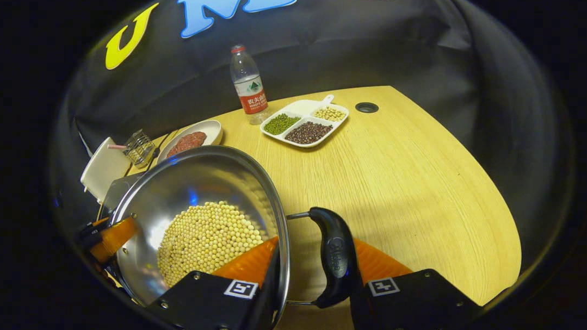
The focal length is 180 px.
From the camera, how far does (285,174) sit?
272mm

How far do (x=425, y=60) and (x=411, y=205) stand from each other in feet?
1.748

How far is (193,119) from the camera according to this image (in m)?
0.539

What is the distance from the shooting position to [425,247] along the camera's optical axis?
13.3 centimetres

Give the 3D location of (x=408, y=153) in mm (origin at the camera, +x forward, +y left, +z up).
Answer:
(239, -187, 23)

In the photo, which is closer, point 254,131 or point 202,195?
point 202,195

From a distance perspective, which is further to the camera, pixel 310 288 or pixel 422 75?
pixel 422 75

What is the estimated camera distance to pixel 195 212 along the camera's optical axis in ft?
0.677

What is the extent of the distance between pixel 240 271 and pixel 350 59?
0.547 metres

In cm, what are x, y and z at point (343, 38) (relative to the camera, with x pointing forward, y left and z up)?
(34.3, -12.4, 39.3)

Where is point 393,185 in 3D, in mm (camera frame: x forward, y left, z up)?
(207, -134, -31)

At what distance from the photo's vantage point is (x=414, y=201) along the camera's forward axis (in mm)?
179

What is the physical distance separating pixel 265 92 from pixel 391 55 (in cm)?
41.0

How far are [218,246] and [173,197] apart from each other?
112mm

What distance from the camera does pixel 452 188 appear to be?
169 mm

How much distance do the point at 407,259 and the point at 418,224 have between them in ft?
0.164

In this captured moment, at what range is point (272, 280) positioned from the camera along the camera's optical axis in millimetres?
73

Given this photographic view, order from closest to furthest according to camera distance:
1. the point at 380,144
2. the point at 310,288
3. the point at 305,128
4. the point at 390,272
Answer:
the point at 390,272
the point at 310,288
the point at 380,144
the point at 305,128

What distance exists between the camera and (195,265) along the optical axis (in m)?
0.146

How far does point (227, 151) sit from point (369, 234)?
187 mm

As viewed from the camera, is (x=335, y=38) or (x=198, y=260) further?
(x=335, y=38)

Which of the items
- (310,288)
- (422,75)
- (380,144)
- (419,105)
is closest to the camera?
(310,288)

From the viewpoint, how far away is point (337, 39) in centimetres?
34.8
